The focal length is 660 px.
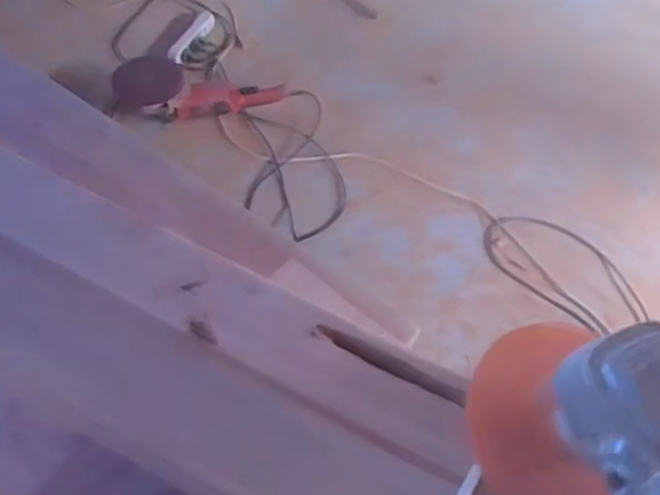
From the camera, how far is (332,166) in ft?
5.530

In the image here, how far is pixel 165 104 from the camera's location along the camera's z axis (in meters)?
1.661

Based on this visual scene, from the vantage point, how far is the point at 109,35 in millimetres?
1854

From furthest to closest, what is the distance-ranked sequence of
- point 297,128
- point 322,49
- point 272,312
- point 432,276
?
point 322,49 → point 297,128 → point 432,276 → point 272,312

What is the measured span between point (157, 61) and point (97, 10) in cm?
36.0

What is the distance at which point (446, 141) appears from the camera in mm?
1793

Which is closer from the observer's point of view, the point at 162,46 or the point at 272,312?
the point at 272,312

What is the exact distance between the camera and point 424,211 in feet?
5.158

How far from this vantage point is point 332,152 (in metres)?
1.690

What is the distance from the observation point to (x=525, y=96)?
1.900 metres

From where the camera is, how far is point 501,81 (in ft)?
6.257

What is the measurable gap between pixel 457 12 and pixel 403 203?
0.753 metres

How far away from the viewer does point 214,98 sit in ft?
5.640

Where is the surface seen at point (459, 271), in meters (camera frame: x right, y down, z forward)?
(0.300, 0.056, 1.563)

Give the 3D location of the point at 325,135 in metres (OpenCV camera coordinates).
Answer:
(-0.013, -0.288, 1.703)

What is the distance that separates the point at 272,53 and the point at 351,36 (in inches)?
9.47

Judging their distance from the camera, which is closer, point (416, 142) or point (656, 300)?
point (656, 300)

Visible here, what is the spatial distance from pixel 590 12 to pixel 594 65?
7.72 inches

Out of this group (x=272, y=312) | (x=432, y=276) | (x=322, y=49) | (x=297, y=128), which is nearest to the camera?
(x=272, y=312)

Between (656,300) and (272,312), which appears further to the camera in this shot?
(656,300)

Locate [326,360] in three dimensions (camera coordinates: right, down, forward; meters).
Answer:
(-0.002, 0.053, 0.310)

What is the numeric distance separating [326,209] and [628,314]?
0.734 metres

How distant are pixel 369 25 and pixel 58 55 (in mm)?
896
